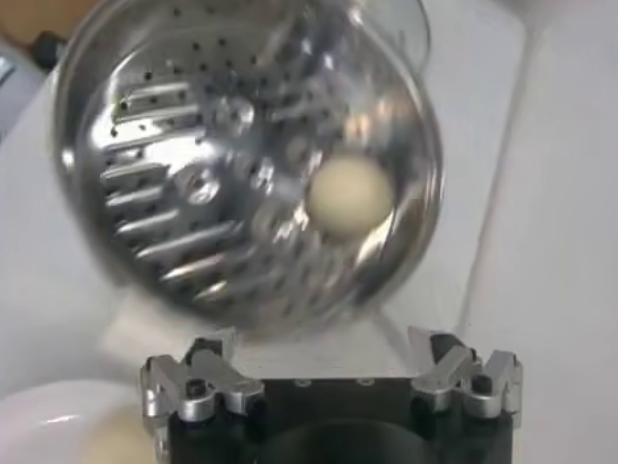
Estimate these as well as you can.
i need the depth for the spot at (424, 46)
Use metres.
0.683 metres
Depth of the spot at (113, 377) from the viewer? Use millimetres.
437 millimetres
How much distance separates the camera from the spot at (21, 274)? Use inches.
17.0 inches
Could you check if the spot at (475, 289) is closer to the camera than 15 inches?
no
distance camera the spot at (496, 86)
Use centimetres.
72.2 centimetres
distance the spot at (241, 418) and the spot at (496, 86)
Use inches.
28.8 inches
